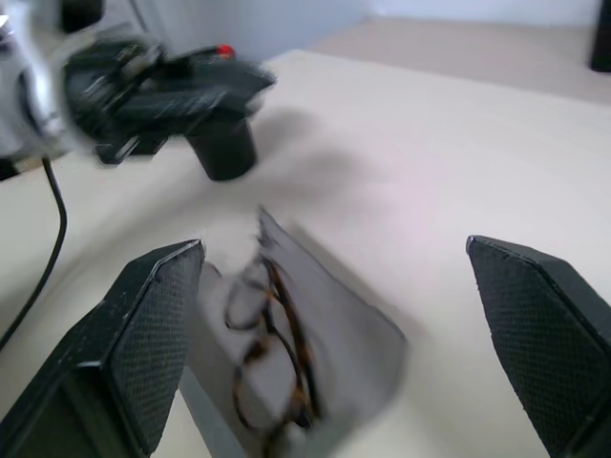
Question: quick q: the spot at 358,270 farther from cam than the spot at 35,72? Yes or no?
Answer: Yes

Question: Tell me how far into the scene the spot at 278,431 sits, measured from the camera.
Answer: Approx. 19.7 centimeters

Question: Hey, which is nearer the camera, the spot at 274,289 or the spot at 529,255?
Answer: The spot at 529,255

Question: I need to know which of the spot at 247,307 and the spot at 539,268 is farther from the camera.
Answer: The spot at 247,307

